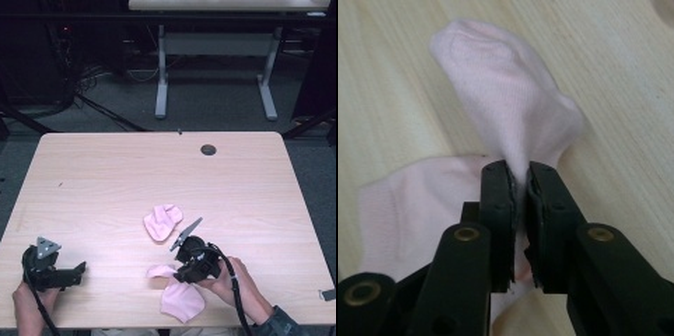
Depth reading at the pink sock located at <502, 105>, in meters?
0.104 metres

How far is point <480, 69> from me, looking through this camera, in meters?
0.111 metres

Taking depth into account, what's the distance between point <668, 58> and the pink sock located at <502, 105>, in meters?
0.082 metres

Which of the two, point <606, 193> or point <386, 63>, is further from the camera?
point <386, 63>

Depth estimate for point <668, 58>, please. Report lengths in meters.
0.134 metres

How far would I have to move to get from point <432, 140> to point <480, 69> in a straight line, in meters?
0.048 metres

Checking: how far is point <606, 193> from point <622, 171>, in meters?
0.012 metres

